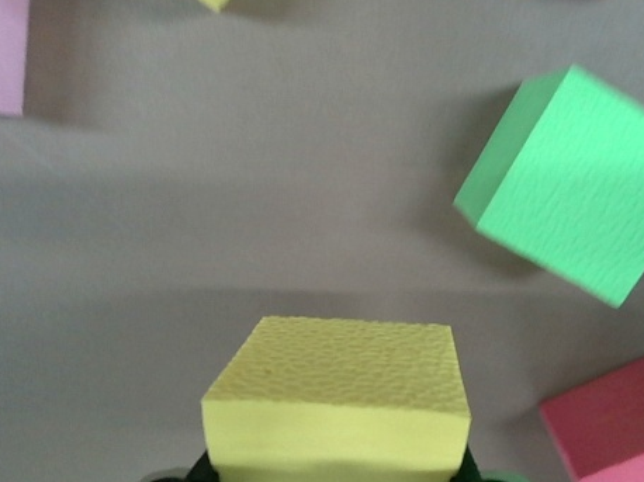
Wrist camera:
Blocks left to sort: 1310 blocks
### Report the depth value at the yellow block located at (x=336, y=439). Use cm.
About 12.3 cm

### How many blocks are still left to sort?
There are 1310 blocks left to sort.

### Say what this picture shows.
It shows a close view of colourful foam-like blocks on a plain grey surface, with a yellow one at the gripper.

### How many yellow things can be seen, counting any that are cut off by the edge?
Two yellow things can be seen.

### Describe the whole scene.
A yellow block with a textured top sits at the gripper at the bottom of the view, above a plain grey surface. A bright green block lies to the right, with a red-pink one below it at the edge. Part of a purple block shows in the top left corner, and a small bit of something yellow shows at the top edge.

